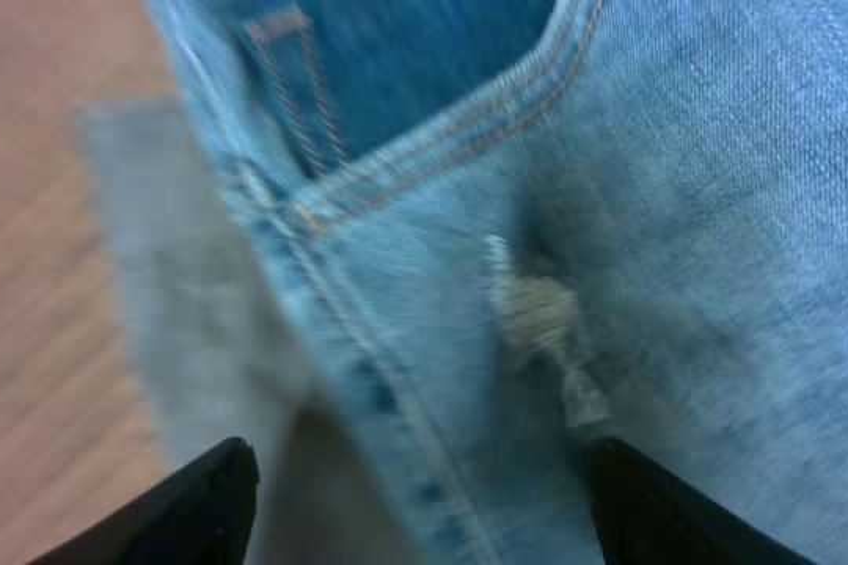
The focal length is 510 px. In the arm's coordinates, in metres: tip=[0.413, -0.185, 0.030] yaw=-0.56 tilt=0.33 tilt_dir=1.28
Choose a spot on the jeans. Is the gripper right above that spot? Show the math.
Jeans: at (613, 258)
Where the gripper would land: (429, 428)
Error right in the image ≈ 0.037 m
Error up in the image ≈ 0.039 m
Image right, in the arm's axes = (cos(yaw), sin(yaw)) = (cos(-0.56), sin(-0.56)) = (0.847, -0.531)
Image up, in the arm's axes = (-sin(yaw), cos(yaw)) = (0.531, 0.847)
Move = error right * image right + error up * image up = 0.037 * (0.847, -0.531) + 0.039 * (0.531, 0.847) = (0.052, 0.013) m
Target = tip + move = (0.413, -0.185) + (0.052, 0.013) = (0.465, -0.172) m
Distance to move = sqrt(0.052^2 + 0.013^2) = 0.054 m
Lined up (within 0.02 m)? 0.054 >= 0.02, so no
